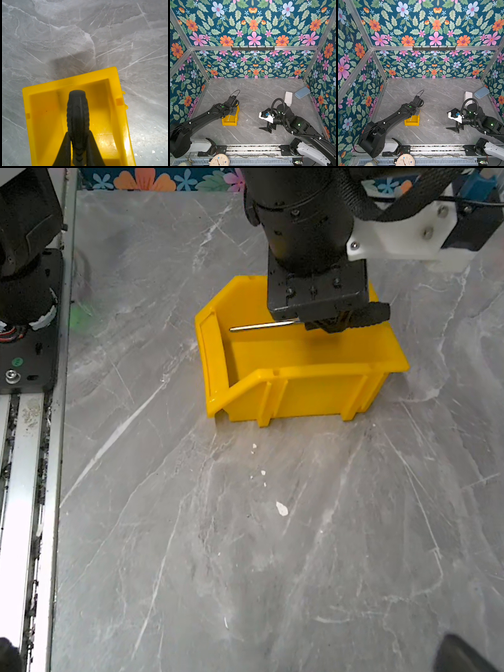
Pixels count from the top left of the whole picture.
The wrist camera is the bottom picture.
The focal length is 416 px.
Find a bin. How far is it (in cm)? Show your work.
Position in the image: (303, 382)
Endpoints: (200, 355), (398, 340)
Size in pixels = sqrt((398 - 200)**2 + (355 - 340)**2) = 199 px
Physical size ~ 18.2 cm
Depth = focal length * physical size / size in pixels = 416 * 18.2 / 199 = 38.0 cm
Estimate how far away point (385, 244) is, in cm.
26.4
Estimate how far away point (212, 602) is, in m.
0.324
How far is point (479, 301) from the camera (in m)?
0.560
